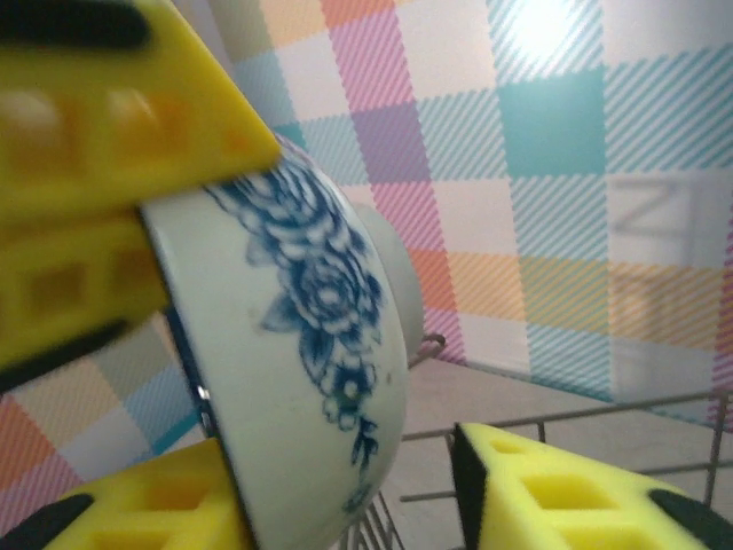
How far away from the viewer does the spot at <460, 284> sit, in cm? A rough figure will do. 55 cm
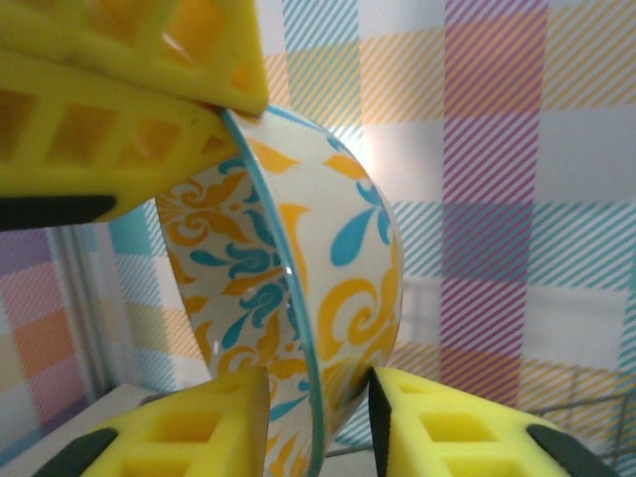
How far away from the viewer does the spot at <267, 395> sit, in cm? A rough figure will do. 9 cm
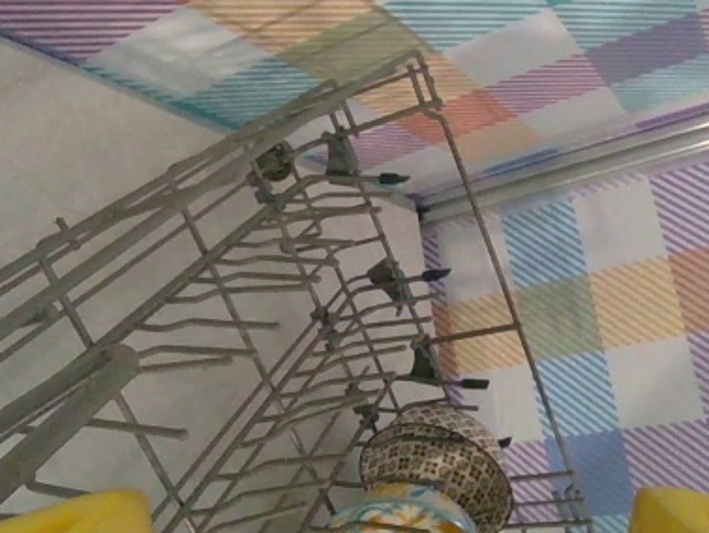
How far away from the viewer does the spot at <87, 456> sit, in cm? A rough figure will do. 40 cm
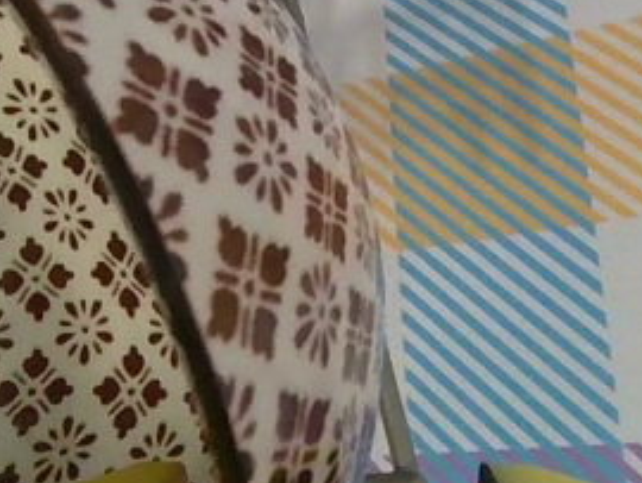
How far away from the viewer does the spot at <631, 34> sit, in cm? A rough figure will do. 40 cm
